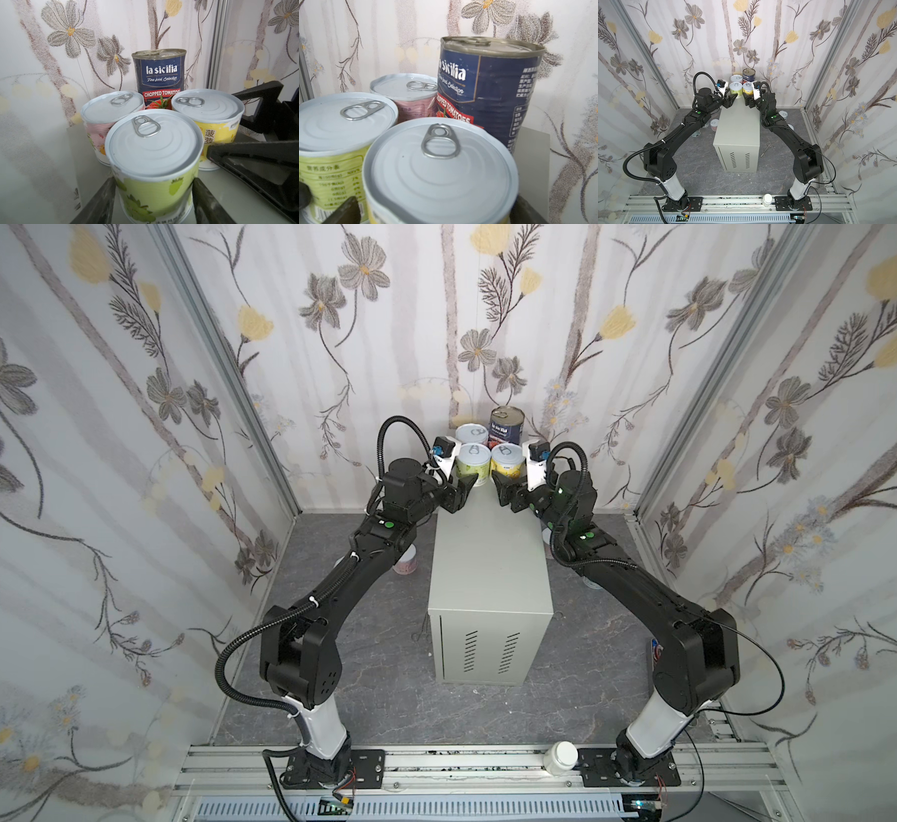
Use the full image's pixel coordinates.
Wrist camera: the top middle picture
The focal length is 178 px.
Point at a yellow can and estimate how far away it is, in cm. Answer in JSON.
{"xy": [439, 172], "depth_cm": 8.3}
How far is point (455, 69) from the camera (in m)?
0.11
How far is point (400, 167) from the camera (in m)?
0.08
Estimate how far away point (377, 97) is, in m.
0.15
